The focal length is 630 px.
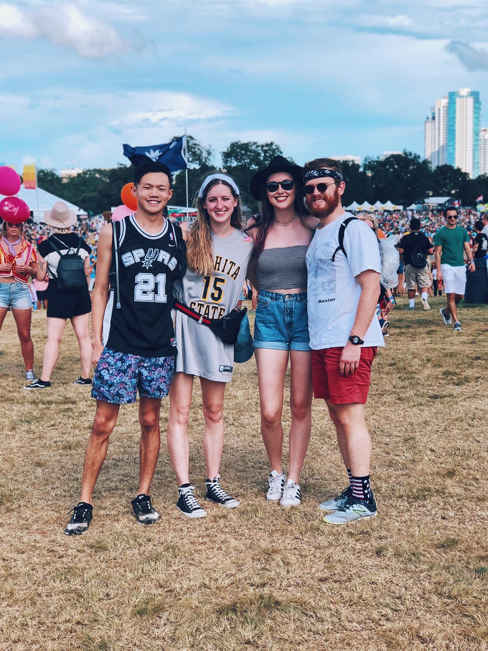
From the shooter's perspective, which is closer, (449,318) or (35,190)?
(449,318)

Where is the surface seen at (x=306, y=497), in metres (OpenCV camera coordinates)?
(0.40, 1.11, 4.09)

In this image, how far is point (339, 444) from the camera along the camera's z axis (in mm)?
3852

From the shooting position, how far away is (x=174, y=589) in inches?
117

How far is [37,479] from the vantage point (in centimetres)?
446

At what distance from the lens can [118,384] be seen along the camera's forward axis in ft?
11.4

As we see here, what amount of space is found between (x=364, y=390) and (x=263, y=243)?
106 cm

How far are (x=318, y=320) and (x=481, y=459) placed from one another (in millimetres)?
1962

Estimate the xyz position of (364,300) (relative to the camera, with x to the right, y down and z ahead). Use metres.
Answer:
(0.65, -0.14, 3.43)

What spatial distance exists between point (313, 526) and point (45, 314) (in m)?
12.9

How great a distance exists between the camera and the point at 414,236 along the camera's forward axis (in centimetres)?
1303

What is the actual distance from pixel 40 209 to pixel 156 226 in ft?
155

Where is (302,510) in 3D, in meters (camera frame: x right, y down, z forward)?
(0.35, 1.13, 3.86)

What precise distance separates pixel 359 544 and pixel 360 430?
624 millimetres

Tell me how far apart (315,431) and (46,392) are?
3.24 metres

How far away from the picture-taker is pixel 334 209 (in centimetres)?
357

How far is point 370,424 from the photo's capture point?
5695mm

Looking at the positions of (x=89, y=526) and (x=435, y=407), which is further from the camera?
(x=435, y=407)

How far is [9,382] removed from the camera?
7.67 meters

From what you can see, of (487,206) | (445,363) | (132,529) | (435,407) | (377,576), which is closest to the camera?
(377,576)

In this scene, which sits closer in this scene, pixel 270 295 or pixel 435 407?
pixel 270 295

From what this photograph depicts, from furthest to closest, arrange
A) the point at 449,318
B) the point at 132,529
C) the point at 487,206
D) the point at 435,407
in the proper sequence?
the point at 487,206, the point at 449,318, the point at 435,407, the point at 132,529

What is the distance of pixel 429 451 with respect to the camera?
4.85m
